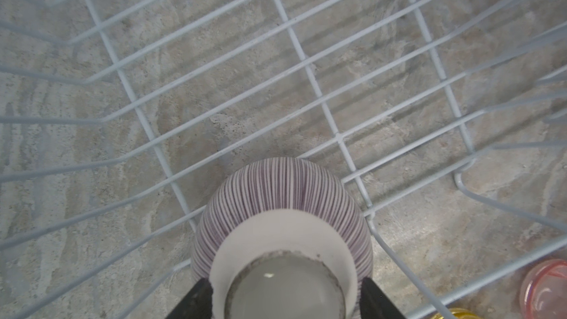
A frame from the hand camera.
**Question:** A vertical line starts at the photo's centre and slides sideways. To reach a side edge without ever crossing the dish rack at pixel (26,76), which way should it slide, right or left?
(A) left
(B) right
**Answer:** B

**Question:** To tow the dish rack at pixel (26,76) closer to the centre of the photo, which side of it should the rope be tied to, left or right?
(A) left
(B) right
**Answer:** B

